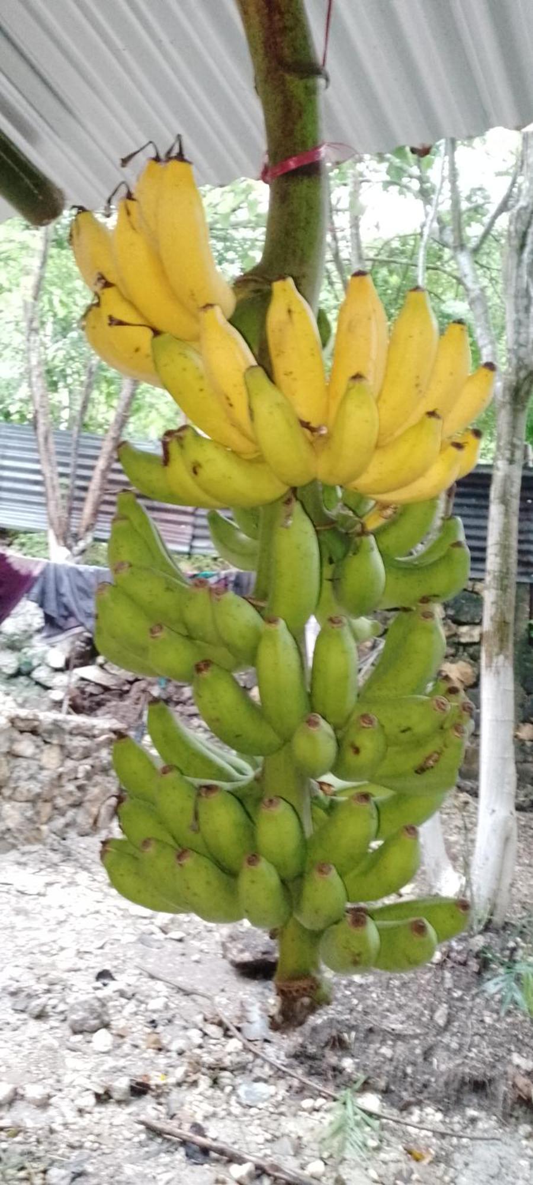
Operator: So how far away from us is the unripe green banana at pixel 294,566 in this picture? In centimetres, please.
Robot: In this image, the depth of the unripe green banana at pixel 294,566 is roughly 109.7 centimetres.
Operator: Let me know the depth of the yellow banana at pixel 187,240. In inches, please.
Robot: Relative to the camera, the yellow banana at pixel 187,240 sits at a depth of 43.4 inches.
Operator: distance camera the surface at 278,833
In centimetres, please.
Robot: The distance from the camera to the surface at 278,833 is 108.8 centimetres.
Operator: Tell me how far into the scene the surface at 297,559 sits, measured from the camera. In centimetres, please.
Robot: The distance from the camera to the surface at 297,559 is 109.2 centimetres.
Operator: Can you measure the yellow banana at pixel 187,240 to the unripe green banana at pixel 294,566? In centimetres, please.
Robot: The segment joining the yellow banana at pixel 187,240 and the unripe green banana at pixel 294,566 has a length of 28.7 centimetres.
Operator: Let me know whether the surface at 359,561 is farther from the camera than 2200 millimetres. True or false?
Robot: False
